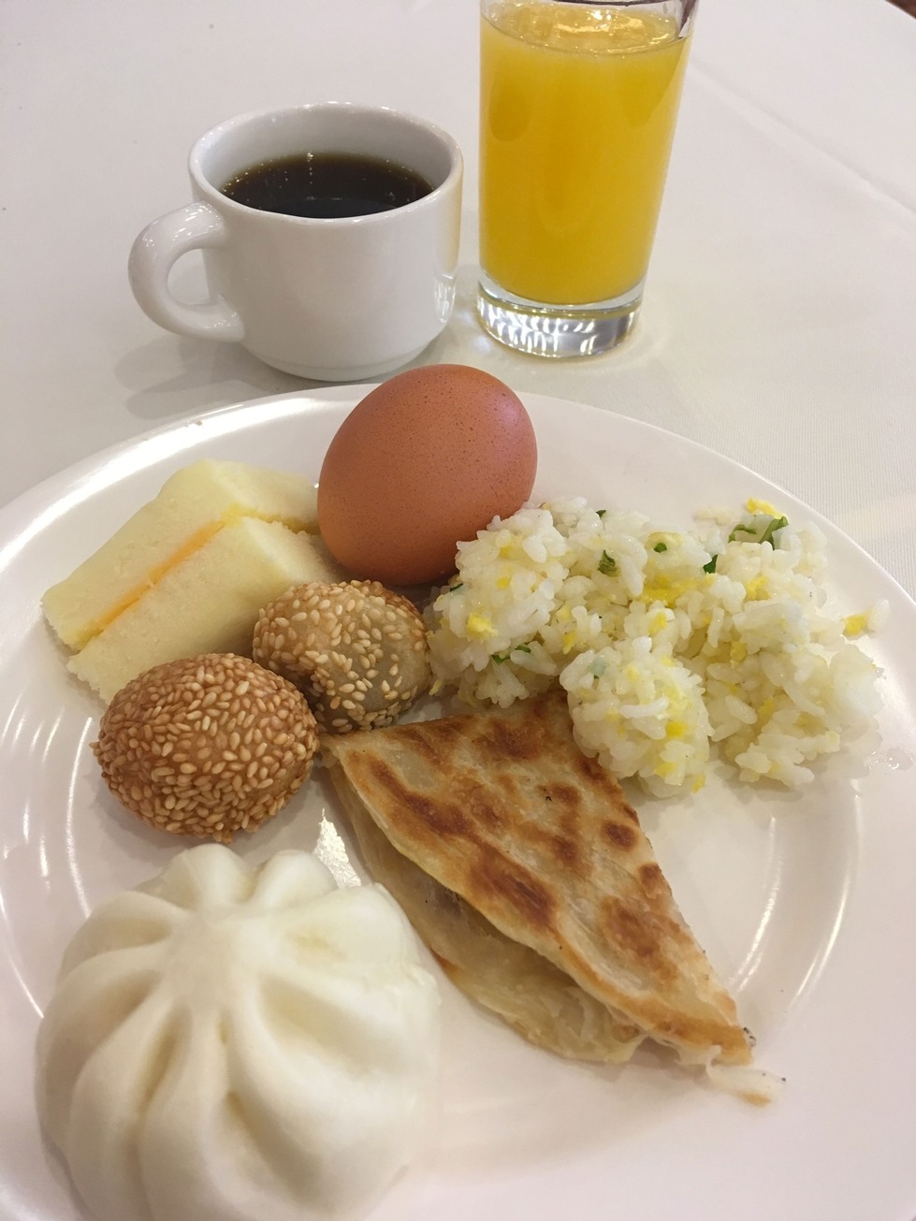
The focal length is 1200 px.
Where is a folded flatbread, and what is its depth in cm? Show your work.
Position in the image: (532, 883)
Opposite edges: (379, 729), (723, 1063)
Size in the image = sqrt((723 - 379)^2 + (1063 - 729)^2) = 479 px
Actual size ≈ 10.4 cm
Distance = focal length * actual size / size in the image = 1200 * 10.4 / 479 = 26.1 cm
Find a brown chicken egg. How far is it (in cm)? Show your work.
Position in the image: (423, 472)
Opposite edges: (337, 559), (508, 387)
Size in the image = sqrt((508 - 337)^2 + (559 - 387)^2) = 243 px
Actual size ≈ 6.0 cm
Distance = focal length * actual size / size in the image = 1200 * 6.0 / 243 = 29.6 cm
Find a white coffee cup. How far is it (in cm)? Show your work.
Position in the image: (312, 259)
Opposite edges: (128, 268), (458, 229)
Size in the image = sqrt((458 - 128)^2 + (268 - 229)^2) = 332 px
Actual size ≈ 9.6 cm
Distance = focal length * actual size / size in the image = 1200 * 9.6 / 332 = 34.7 cm
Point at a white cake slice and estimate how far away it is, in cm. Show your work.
Position in the image: (174, 540)
Opposite edges: (47, 616), (291, 473)
Size in the image = sqrt((291 - 47)^2 + (616 - 473)^2) = 283 px
Actual size ≈ 6.9 cm
Distance = focal length * actual size / size in the image = 1200 * 6.9 / 283 = 29.3 cm
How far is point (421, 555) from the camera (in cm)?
30.2
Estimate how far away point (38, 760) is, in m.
0.273
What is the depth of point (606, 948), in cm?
25.1
